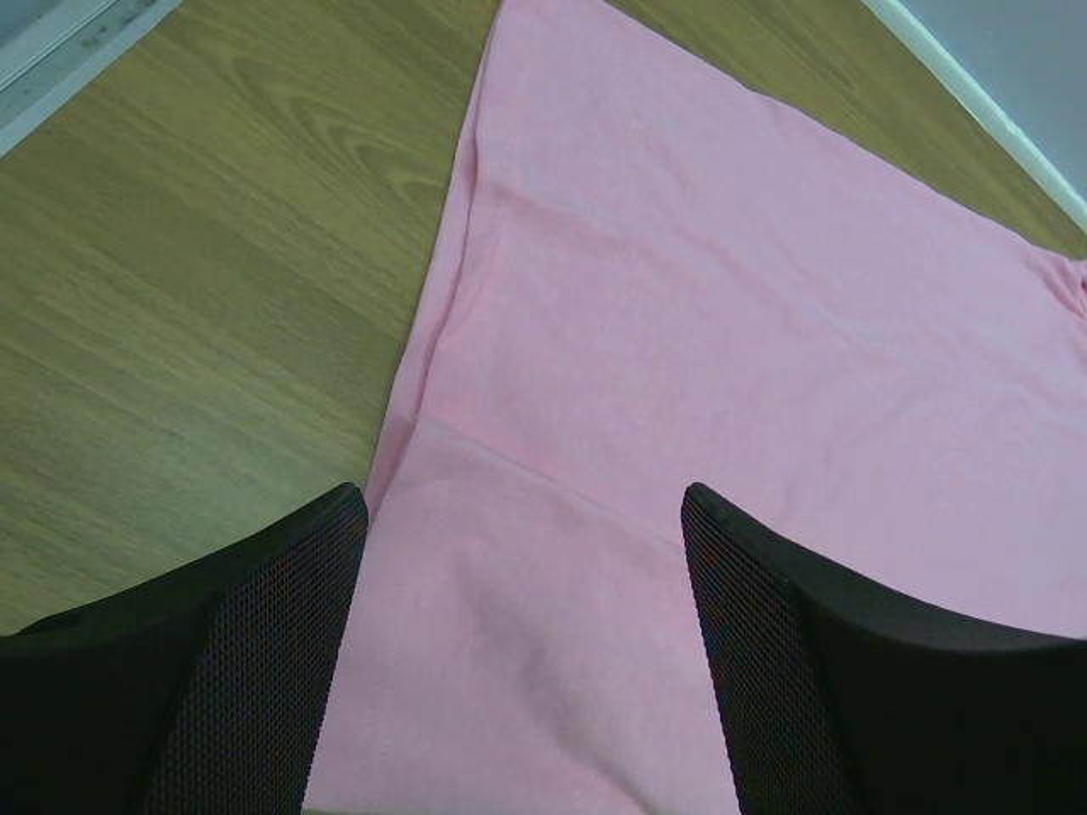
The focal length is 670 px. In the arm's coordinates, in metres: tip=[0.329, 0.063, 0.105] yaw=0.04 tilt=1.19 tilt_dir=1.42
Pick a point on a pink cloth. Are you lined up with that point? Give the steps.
Pink cloth: pixel (685, 289)
Spot straight below the gripper: (418, 535)
Error right in the image ≈ 0.117 m
Error up in the image ≈ 0.114 m
Image right, in the arm's axes = (cos(yaw), sin(yaw)) = (cos(0.04), sin(0.04)) = (0.999, 0.040)
Image up, in the arm's axes = (-sin(yaw), cos(yaw)) = (-0.040, 0.999)
Move = error right * image right + error up * image up = 0.117 * (0.999, 0.040) + 0.114 * (-0.040, 0.999) = (0.112, 0.119) m
New position = tip + move = (0.329, 0.063) + (0.112, 0.119) = (0.441, 0.182) m
Length of the move = sqrt(0.112^2 + 0.119^2) = 0.163 m
Lined up (within 0.02 m)? 0.163 >= 0.02, so no
